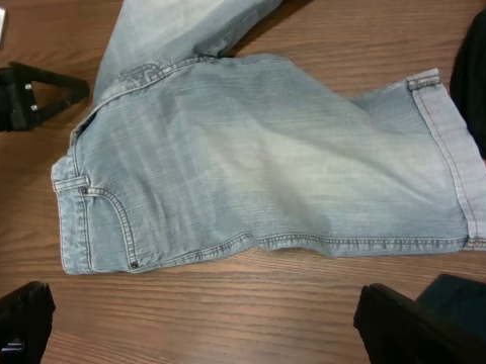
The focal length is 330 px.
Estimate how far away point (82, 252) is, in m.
0.39
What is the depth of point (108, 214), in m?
0.39
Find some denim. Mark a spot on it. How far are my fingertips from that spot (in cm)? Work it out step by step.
Where the fingertips would meet: pixel (203, 300), depth ≈ 9.5 cm
Denim: pixel (226, 161), depth ≈ 39.6 cm
Ahead = object depth − fingertip depth = 39.6 − 9.5 = 30.1 cm
Right of the fingertips ≈ 2.6 cm
Down from the fingertips ≈ -5.8 cm
Total distance = √(ahead² + right² + down²) = √(30.1² + 2.6² + (-5.8)²) = 30.8 cm
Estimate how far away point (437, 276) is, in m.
0.33
